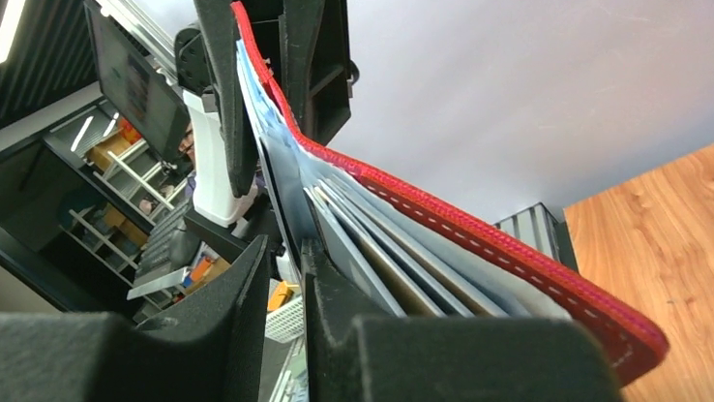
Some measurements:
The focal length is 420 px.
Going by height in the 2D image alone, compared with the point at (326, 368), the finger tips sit higher.
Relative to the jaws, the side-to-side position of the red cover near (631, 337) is 7.6 cm to the right.
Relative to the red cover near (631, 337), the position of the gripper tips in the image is higher.
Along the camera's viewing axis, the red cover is 8.8 cm out.
